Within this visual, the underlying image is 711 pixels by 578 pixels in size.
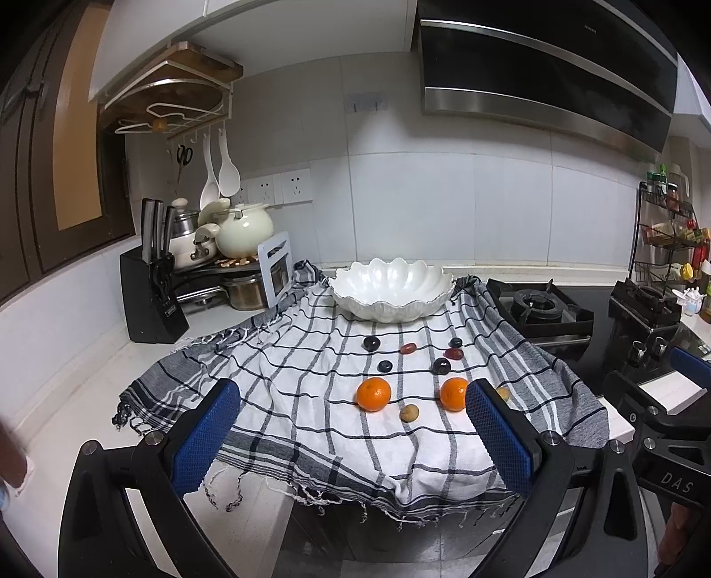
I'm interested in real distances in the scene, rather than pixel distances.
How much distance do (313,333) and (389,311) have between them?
162 mm

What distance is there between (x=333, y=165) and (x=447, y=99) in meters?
0.342

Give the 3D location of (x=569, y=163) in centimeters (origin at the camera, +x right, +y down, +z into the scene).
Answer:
(64.0, -40.9, 53.8)

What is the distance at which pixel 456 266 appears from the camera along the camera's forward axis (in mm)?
724

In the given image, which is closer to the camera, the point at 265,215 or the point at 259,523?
the point at 259,523

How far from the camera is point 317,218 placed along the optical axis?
0.727 m

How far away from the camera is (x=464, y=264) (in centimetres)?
72.7

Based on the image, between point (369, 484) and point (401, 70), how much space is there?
853mm

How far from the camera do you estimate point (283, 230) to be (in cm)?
75.2

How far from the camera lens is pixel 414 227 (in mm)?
704

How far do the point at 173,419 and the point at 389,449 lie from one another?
32.0 cm

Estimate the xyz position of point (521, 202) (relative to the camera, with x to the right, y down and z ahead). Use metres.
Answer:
(0.472, -0.279, 0.623)

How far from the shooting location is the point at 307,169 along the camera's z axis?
66.9cm

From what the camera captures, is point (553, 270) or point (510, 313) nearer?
point (510, 313)

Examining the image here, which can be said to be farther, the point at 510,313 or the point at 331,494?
the point at 510,313

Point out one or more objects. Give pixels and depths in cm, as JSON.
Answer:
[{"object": "checked cloth", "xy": [284, 427], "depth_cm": 32.3}, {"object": "white scalloped bowl", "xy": [391, 289], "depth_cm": 68.9}]

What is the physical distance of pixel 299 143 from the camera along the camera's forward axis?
64.0 cm

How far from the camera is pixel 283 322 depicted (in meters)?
0.582
